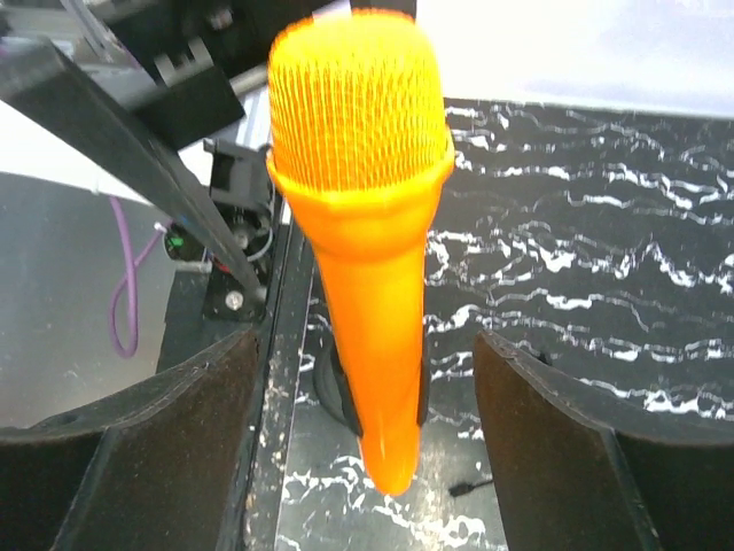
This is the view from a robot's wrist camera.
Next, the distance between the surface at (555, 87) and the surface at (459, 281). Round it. 34 centimeters
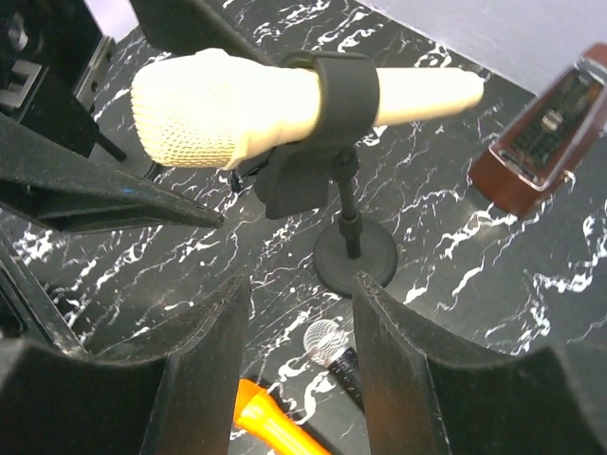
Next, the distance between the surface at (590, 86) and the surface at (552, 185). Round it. 14 centimeters
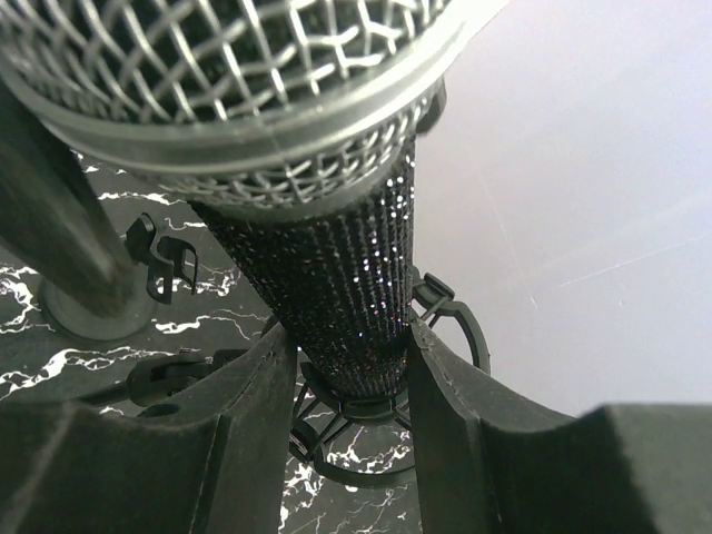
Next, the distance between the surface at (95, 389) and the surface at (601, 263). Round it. 62 centimeters
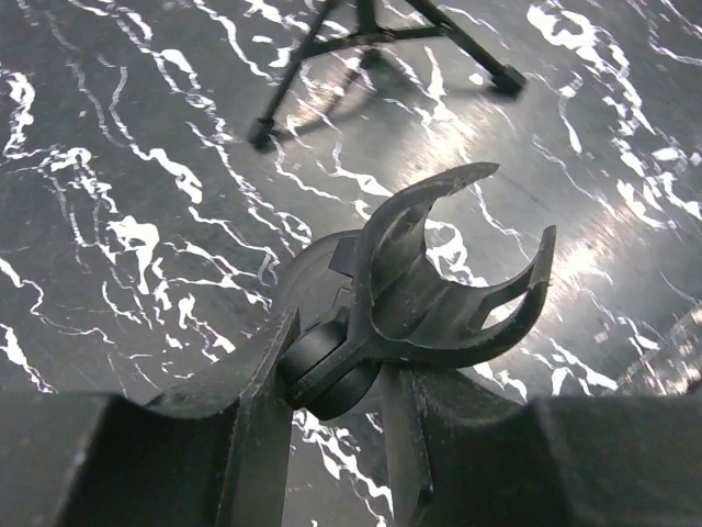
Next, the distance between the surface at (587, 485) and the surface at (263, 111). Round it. 30 centimeters
